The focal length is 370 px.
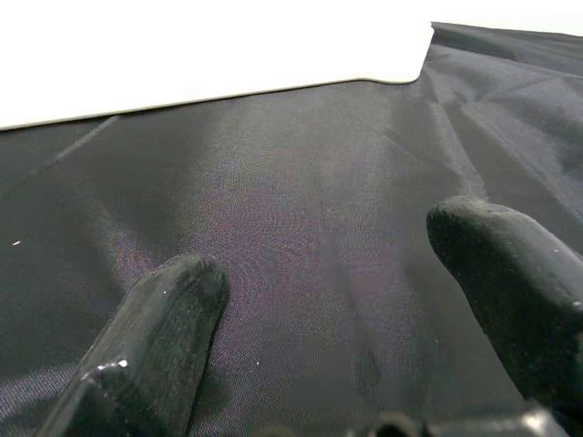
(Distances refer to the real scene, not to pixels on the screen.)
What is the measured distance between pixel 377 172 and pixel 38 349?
0.467 ft

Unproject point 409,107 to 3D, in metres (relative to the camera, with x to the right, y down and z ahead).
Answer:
(0.071, -0.065, 0.224)

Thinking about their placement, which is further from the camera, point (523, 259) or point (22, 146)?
point (22, 146)

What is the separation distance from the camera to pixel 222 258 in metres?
0.127

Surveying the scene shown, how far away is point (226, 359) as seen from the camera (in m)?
0.099

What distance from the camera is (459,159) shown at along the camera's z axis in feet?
0.619

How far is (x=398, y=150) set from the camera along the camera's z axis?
189 mm

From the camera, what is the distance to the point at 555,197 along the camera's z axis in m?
0.170

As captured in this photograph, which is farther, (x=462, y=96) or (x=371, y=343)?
(x=462, y=96)

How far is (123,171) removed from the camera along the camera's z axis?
16.4cm

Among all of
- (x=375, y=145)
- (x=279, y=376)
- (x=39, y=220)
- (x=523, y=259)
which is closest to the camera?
(x=523, y=259)

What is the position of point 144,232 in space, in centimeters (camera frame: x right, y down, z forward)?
(-5.5, 0.6, 13.6)

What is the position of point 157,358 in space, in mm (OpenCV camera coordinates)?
(-25, 26, 66)

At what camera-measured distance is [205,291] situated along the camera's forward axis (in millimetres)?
89

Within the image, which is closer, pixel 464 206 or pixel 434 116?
pixel 464 206

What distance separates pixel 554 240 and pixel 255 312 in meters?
0.077

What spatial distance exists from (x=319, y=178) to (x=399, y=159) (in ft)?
0.149

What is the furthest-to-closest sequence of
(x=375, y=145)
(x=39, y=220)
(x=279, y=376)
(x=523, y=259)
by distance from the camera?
(x=375, y=145) → (x=39, y=220) → (x=279, y=376) → (x=523, y=259)

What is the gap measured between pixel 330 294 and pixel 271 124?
0.110 m

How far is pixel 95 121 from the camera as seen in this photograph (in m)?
0.184

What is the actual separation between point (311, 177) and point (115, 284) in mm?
91

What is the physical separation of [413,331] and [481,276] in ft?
0.125

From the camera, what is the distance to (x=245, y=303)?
11.3cm
